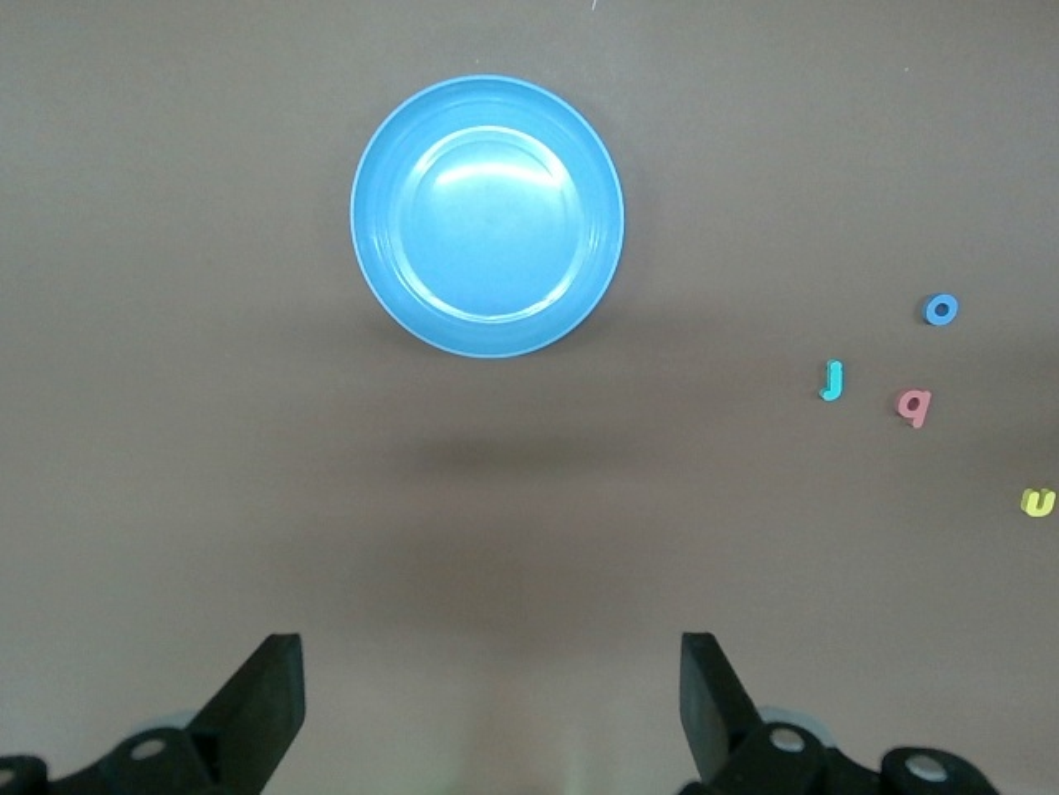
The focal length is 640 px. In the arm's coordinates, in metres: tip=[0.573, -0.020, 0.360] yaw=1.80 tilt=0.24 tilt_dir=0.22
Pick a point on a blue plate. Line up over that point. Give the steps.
Blue plate: at (487, 214)
Spot straight below the gripper: (520, 337)
Offset right in the image: about -0.022 m
Offset up in the image: about 0.091 m
Image right, in the arm's axes = (cos(yaw), sin(yaw)) = (cos(1.80), sin(1.80)) = (-0.227, 0.974)
Image up, in the arm's axes = (-sin(yaw), cos(yaw)) = (-0.974, -0.227)
Move = offset right * image right + offset up * image up = -0.022 * (-0.227, 0.974) + 0.091 * (-0.974, -0.227) = (-0.084, -0.042) m
New position = tip + move = (0.573, -0.020) + (-0.084, -0.042) = (0.489, -0.062) m
Distance to move = sqrt((-0.084)^2 + (-0.042)^2) = 0.094 m
Already lined up (within 0.02 m)? 0.094 >= 0.02, so no
